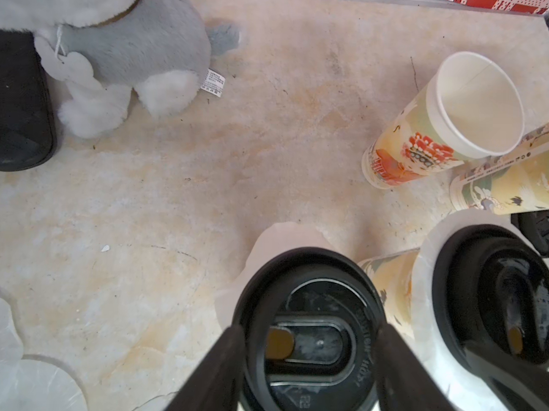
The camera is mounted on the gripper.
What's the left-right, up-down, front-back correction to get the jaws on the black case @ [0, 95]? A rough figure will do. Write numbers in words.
Left by twenty-eight centimetres, up by three centimetres and forward by twenty-one centimetres.
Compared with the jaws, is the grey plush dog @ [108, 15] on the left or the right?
Left.
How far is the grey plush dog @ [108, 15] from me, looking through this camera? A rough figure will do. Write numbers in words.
Twenty-one centimetres.
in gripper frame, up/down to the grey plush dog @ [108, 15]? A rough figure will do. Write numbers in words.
Up by nine centimetres.
